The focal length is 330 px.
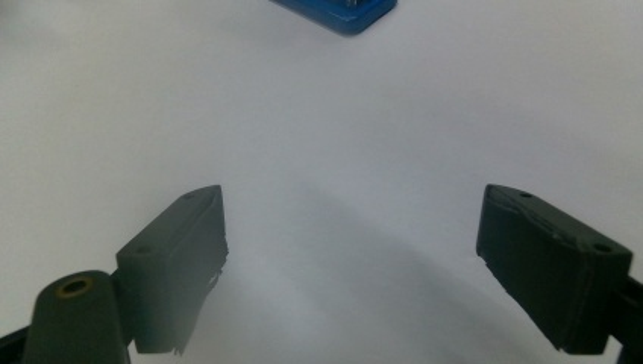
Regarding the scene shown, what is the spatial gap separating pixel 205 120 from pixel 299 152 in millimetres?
62

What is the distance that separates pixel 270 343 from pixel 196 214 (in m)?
0.075

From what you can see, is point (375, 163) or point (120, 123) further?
point (120, 123)

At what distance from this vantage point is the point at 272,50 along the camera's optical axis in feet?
0.690

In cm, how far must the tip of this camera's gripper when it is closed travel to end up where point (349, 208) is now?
3.9

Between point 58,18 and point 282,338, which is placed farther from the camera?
point 58,18

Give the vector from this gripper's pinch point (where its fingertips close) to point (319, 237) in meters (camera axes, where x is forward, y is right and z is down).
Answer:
(0.033, -0.010, 0.018)

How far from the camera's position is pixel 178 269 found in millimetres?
68

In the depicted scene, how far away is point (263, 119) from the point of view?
184mm

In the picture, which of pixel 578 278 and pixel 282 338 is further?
pixel 282 338

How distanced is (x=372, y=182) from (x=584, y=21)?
15.7 centimetres

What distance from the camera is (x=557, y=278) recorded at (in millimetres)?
68

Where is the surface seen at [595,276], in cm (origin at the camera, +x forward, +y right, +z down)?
(6.2, 5.2, 1.8)

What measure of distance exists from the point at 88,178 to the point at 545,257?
0.208 metres

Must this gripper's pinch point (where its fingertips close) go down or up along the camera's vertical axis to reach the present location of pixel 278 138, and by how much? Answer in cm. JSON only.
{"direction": "up", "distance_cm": 2.9}

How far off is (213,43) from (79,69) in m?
0.098

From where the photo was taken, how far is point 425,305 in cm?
12.7

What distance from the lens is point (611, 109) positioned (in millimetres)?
156

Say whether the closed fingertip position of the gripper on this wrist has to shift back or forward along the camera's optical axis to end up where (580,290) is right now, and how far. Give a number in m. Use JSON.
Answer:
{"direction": "back", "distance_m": 0.049}

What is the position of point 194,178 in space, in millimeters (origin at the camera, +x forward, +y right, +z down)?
(170, -65, -2)

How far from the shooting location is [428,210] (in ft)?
0.475

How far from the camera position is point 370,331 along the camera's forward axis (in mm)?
125

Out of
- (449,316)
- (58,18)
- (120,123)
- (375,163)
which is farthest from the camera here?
(58,18)

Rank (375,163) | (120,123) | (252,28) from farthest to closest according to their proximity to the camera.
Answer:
(252,28) → (120,123) → (375,163)

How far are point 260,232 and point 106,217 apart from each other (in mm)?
82

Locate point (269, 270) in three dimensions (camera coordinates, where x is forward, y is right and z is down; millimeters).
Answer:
(142, -22, 38)

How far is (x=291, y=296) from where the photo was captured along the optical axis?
0.135 metres
